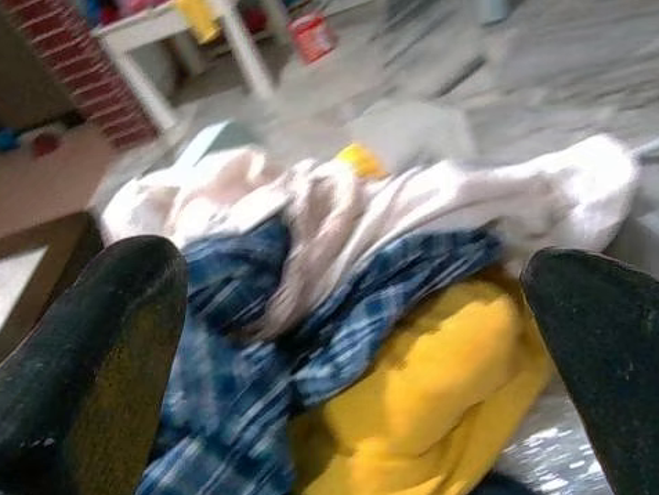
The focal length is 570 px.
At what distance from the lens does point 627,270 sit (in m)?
0.083

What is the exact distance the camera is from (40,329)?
0.070 m

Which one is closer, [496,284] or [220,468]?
[220,468]

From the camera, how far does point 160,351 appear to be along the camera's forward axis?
0.292 ft

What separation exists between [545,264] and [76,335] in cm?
7.6

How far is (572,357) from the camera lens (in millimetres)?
90

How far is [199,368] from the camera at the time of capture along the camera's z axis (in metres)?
0.219

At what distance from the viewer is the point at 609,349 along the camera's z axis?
0.079 meters

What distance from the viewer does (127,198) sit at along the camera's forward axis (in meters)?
0.323

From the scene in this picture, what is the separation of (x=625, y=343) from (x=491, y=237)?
0.214 metres

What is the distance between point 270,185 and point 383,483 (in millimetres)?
149

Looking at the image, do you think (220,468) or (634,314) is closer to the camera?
(634,314)

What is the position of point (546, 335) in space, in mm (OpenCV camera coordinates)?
(39, 16, 100)

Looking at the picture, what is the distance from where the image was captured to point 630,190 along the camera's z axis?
12.54 inches

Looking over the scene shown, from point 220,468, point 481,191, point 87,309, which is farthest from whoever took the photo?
point 481,191

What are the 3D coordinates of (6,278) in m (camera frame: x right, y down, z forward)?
(-0.528, 0.051, 0.924)

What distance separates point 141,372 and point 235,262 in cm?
16.4

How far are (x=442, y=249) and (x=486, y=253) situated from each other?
25 millimetres

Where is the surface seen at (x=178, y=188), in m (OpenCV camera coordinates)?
(-0.082, -0.032, 0.309)

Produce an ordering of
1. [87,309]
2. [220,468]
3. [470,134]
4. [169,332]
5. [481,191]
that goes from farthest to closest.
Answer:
[470,134]
[481,191]
[220,468]
[169,332]
[87,309]

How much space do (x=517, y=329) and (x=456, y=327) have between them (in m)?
0.034

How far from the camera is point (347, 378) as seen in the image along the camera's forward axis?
0.236 metres

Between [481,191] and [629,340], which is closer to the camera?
[629,340]
